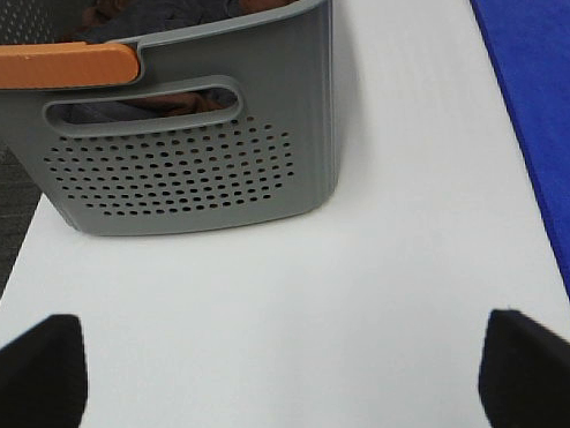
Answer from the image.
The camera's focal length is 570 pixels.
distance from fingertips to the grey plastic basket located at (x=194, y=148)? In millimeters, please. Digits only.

285

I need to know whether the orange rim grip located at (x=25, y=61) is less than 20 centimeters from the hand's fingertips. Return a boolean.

False

